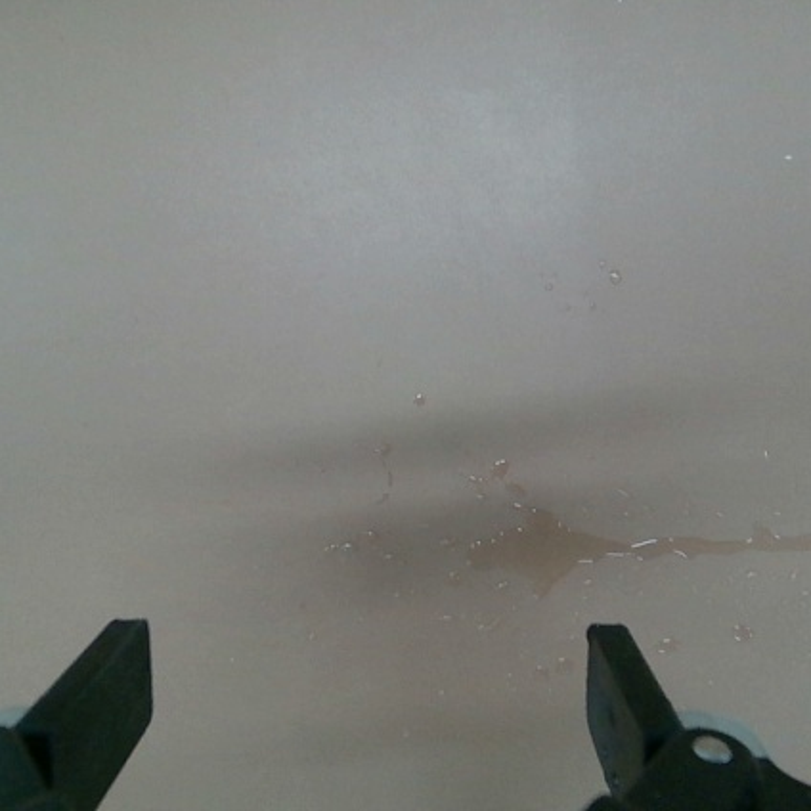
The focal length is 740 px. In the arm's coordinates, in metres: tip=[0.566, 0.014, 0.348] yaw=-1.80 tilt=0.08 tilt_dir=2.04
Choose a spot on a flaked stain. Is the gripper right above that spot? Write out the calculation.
Flaked stain: at (542, 551)
Where the gripper would land: (434, 380)
Gap right in the picture ≈ 0.075 m
Gap up in the picture ≈ -0.123 m
Picture right, in the arm's axes = (cos(yaw), sin(yaw)) = (cos(-1.80), sin(-1.80)) = (-0.227, -0.974)
Picture up, in the arm's axes = (-sin(yaw), cos(yaw)) = (0.974, -0.227)
Move = gap right · picture right + gap up · picture up = 0.075 · (-0.227, -0.974) + (-0.123) · (0.974, -0.227) = (-0.137, -0.045) m
Target = tip + move = (0.566, 0.014) + (-0.137, -0.045) = (0.429, -0.031) m
Distance to move = √((-0.137)² + (-0.045)²) = 0.144 m
Lined up (within 0.02 m)? 0.144 ≥ 0.02, so no
